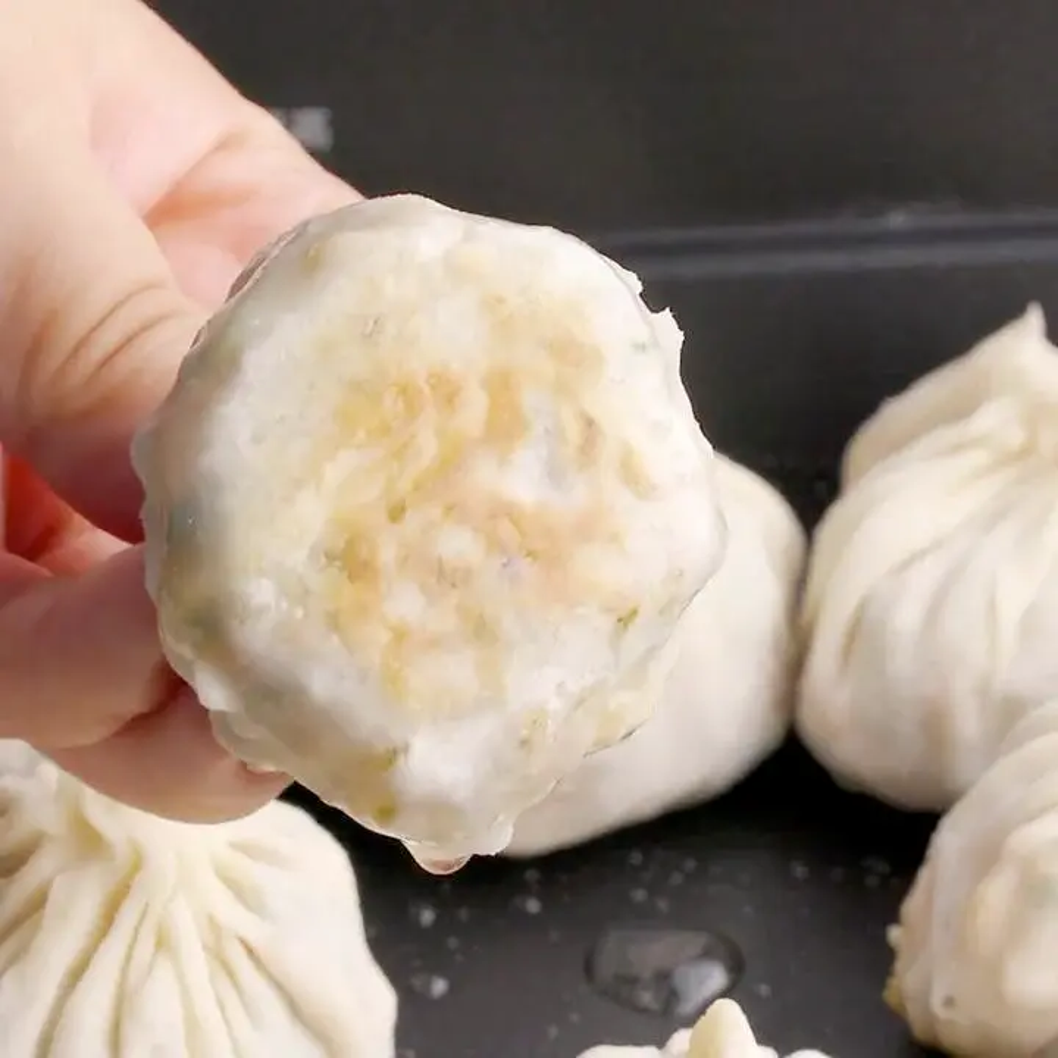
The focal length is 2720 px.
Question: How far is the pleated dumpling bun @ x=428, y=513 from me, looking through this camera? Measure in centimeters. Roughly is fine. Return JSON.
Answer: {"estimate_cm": 25}

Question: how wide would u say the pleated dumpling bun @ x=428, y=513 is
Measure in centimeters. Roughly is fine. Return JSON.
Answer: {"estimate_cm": 6}

